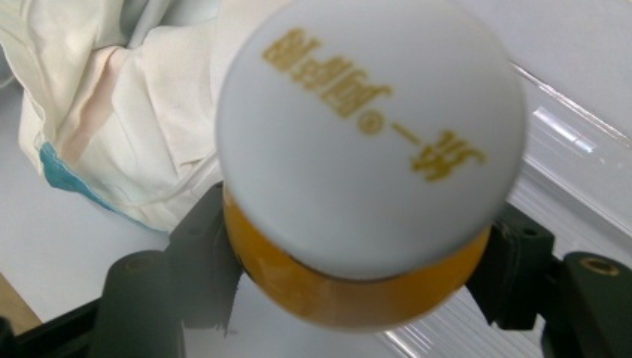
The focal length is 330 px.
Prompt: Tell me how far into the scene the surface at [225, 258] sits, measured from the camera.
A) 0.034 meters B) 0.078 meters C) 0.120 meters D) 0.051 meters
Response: B) 0.078 meters

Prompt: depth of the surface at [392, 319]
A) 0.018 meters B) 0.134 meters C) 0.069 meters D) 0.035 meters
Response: C) 0.069 meters

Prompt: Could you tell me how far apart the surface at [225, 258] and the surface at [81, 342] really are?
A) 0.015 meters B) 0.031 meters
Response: B) 0.031 meters

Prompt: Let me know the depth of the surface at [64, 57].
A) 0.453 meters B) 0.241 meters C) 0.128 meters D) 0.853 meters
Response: B) 0.241 meters

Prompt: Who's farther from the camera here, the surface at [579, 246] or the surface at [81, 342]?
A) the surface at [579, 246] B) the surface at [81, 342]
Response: A) the surface at [579, 246]

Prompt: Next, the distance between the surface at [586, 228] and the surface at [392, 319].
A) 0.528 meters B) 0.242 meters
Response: B) 0.242 meters

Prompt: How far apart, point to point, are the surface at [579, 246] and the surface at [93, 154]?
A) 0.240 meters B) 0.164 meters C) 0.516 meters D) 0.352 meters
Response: D) 0.352 meters

